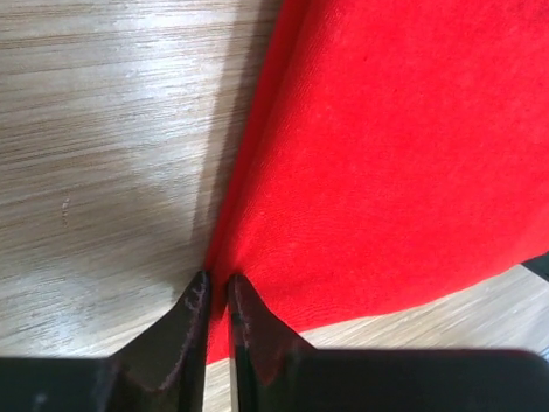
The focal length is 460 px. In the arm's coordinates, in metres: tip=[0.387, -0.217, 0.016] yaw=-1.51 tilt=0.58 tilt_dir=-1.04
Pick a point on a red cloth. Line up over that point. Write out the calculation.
Red cloth: at (416, 113)
Spot straight below the gripper: (219, 276)
Offset right in the picture: about 0.072 m
Offset up in the picture: about 0.043 m
Picture right, in the arm's axes = (cos(yaw), sin(yaw)) = (cos(-1.51), sin(-1.51)) = (0.061, -0.998)
Picture up, in the arm's axes = (-sin(yaw), cos(yaw)) = (0.998, 0.061)
Move = offset right * picture right + offset up * picture up = 0.072 * (0.061, -0.998) + 0.043 * (0.998, 0.061) = (0.047, -0.069) m
Goal = tip + move = (0.387, -0.217) + (0.047, -0.069) = (0.434, -0.286) m
Distance to move = sqrt(0.047^2 + (-0.069)^2) = 0.083 m
Lined up before moving (within 0.02 m)? 0.083 >= 0.02, so no
